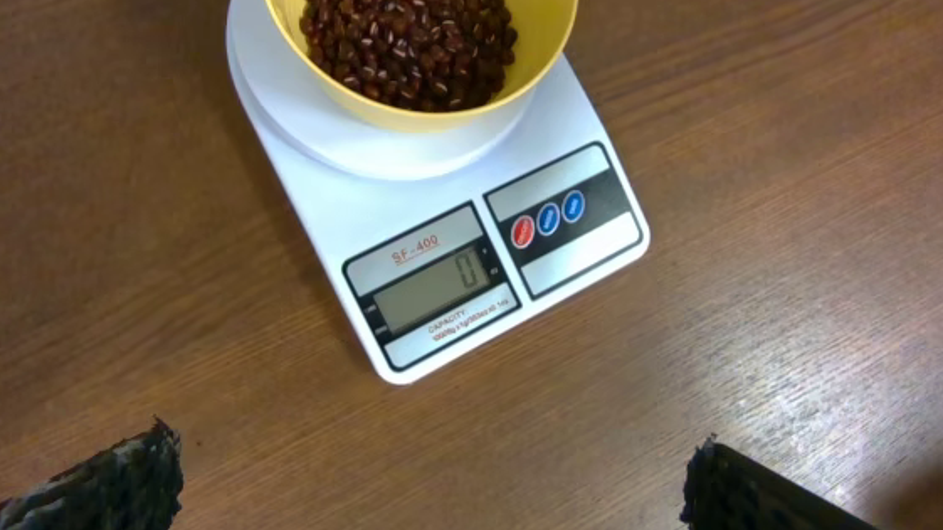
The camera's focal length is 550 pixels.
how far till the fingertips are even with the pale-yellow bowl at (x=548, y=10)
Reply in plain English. About 7.0 in.
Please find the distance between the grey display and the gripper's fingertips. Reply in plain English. My estimate: 6.3 in.
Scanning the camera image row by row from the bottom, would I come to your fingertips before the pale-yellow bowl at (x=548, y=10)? Yes.
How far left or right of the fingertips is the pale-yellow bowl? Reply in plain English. Best guess: 1.7 in to the right.
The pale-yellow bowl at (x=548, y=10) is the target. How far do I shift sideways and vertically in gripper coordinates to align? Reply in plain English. Go 1.7 in to the right and 2.8 in up.
